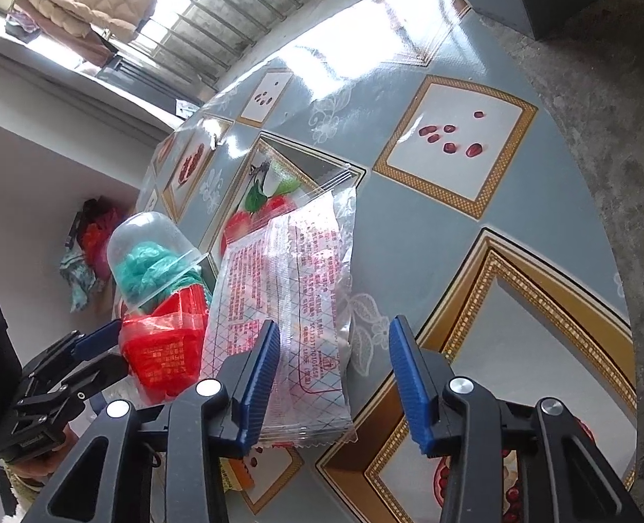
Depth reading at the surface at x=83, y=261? 110.5 cm from the camera.
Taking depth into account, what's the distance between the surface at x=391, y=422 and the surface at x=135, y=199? roughly 141.6 cm
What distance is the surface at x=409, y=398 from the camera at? The depth is 8.4 cm.
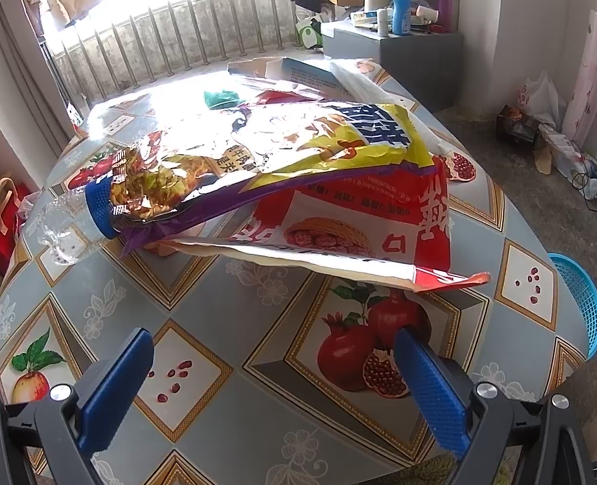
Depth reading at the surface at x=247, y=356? 19.4 cm from the camera.
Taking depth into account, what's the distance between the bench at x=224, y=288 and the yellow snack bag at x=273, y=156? roughly 11.9 cm
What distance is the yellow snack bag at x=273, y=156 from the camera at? The depth is 15.4 cm.
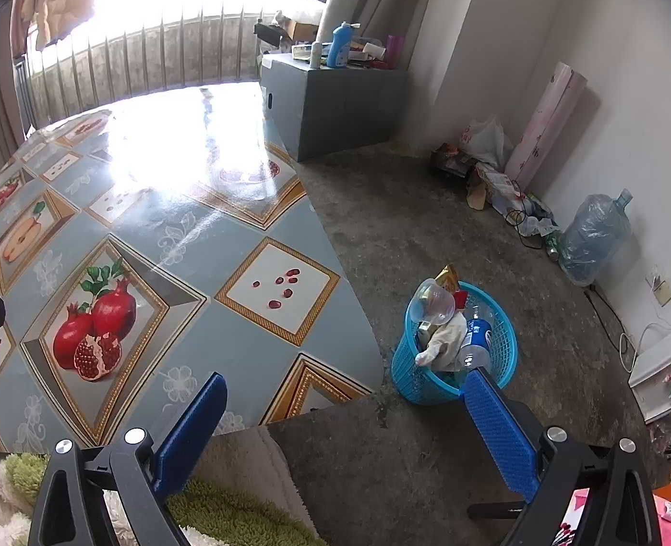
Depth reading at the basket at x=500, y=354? 53.9 cm from the camera.
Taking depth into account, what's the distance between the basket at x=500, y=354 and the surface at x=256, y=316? roughly 54.9 cm
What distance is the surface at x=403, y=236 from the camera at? The depth is 98.6 cm.
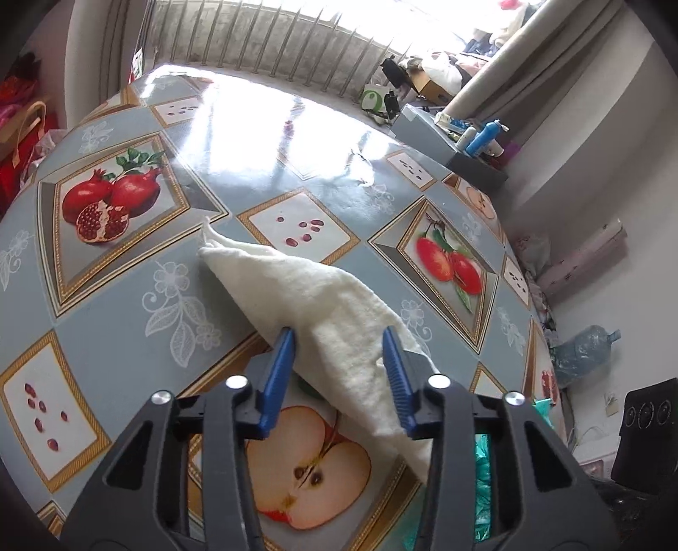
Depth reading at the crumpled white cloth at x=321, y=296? 12.7 cm from the camera.
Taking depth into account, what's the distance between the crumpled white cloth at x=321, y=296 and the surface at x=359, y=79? roughly 229.1 cm
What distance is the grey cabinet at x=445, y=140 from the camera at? The depth is 83.7 cm.
